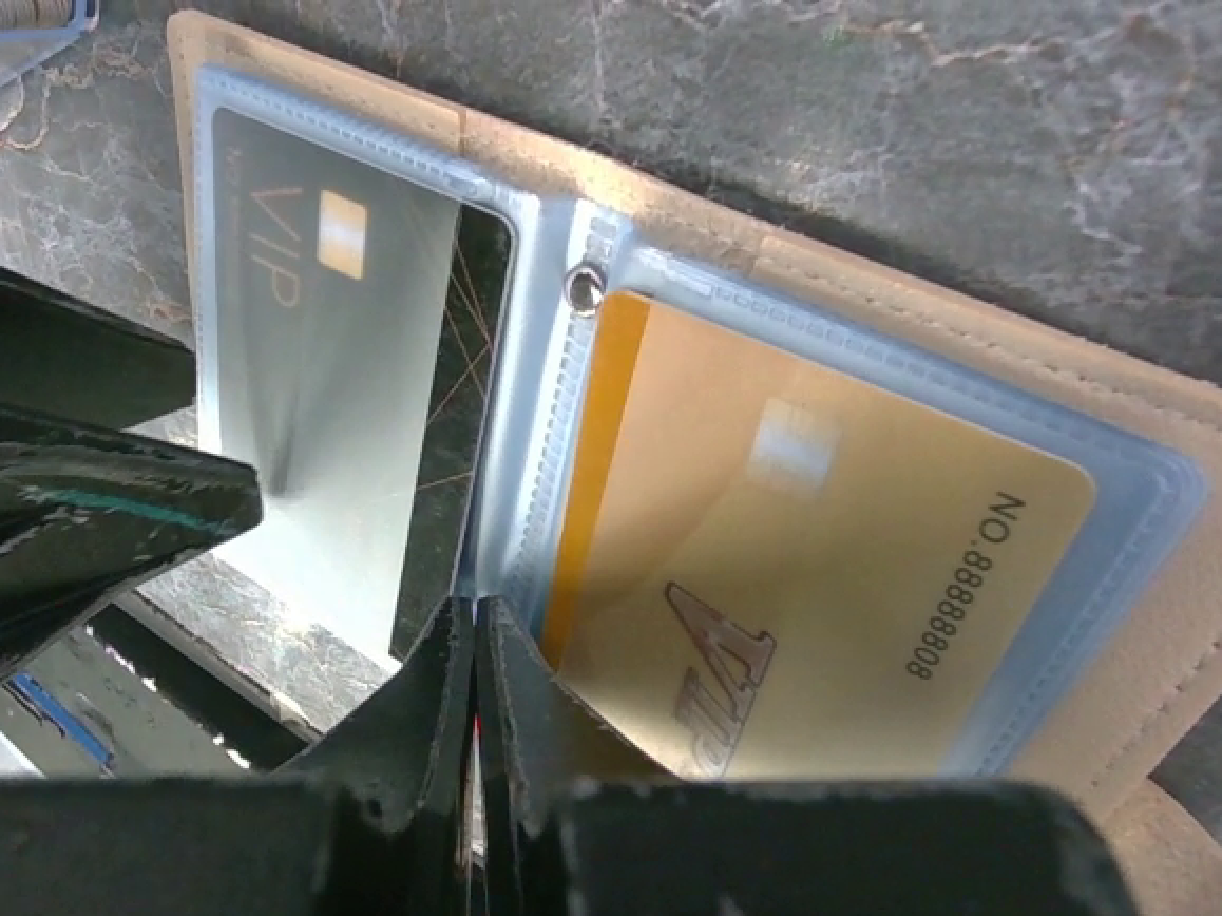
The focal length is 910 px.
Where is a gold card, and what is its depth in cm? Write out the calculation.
Location: (815, 539)
Endpoints: (568, 499), (997, 664)
Size in the image = sqrt((997 - 568)**2 + (664 - 499)**2) = 460 px
Real size ~ 5.5 cm
Distance = focal length * real size / size in the image = 910 * 5.5 / 460 = 10.9 cm
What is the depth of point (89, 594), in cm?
14.6
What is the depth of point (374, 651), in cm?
17.3
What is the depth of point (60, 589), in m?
0.14
